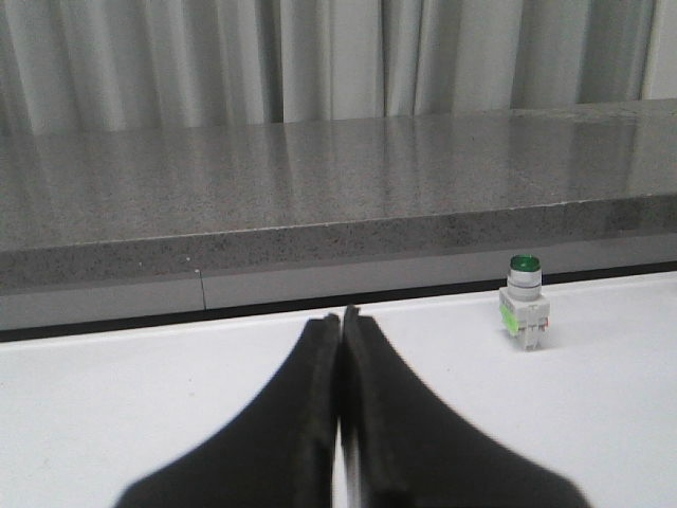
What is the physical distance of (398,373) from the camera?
9.2cm

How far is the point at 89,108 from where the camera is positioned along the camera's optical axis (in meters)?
1.061

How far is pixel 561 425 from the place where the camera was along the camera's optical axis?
370 millimetres

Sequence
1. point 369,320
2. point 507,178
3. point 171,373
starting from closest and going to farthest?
1. point 369,320
2. point 171,373
3. point 507,178

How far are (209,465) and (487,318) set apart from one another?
0.475 metres

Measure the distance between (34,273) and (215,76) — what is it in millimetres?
692

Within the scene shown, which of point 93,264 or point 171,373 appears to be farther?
point 93,264

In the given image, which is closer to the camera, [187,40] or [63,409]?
[63,409]

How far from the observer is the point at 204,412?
0.402m

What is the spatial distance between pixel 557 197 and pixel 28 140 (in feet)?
3.150

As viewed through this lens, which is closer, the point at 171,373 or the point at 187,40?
the point at 171,373

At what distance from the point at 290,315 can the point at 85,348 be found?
0.194m

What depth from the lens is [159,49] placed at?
1033mm

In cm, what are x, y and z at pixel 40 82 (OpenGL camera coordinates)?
(-57.5, 28.6, -100.8)

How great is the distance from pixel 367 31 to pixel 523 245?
661mm

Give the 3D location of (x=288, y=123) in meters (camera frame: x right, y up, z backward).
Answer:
(-0.108, 0.226, -1.095)

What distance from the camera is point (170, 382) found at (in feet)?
1.438

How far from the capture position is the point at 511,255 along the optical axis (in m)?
0.550

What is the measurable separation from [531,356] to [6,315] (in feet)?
1.596

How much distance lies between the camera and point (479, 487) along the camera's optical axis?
0.058 meters

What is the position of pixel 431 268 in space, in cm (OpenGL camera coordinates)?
(9.7, -4.0, -54.7)

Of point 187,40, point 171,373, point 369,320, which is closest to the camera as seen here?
point 369,320

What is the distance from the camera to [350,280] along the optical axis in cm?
54.5
